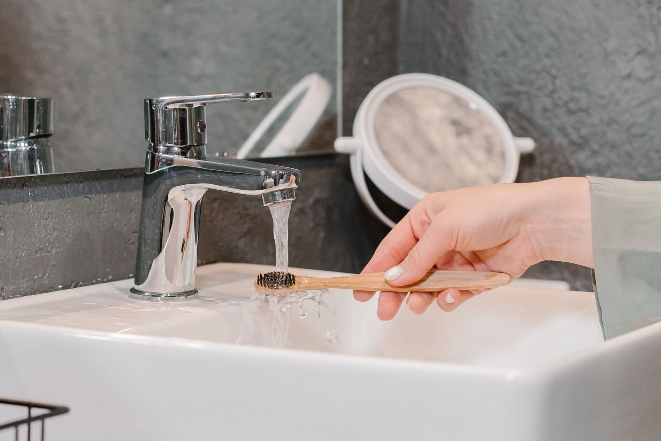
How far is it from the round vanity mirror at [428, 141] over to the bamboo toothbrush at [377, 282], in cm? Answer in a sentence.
As the crow flies, the round vanity mirror at [428, 141] to the bamboo toothbrush at [377, 282] is 32.9cm.
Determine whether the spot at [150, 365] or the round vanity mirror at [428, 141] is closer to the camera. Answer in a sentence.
Between the spot at [150, 365] and the round vanity mirror at [428, 141], the one that comes first in depth is the spot at [150, 365].
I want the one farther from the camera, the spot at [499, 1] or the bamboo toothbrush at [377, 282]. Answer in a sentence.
Of the spot at [499, 1] and the bamboo toothbrush at [377, 282], the more distant from the viewpoint is the spot at [499, 1].
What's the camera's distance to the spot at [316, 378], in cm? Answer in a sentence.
From the lens, the spot at [316, 378] is about 56.8cm away.
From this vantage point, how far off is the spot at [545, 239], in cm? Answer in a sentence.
The z-distance from the camera to the spot at [545, 239] is 75.7cm.
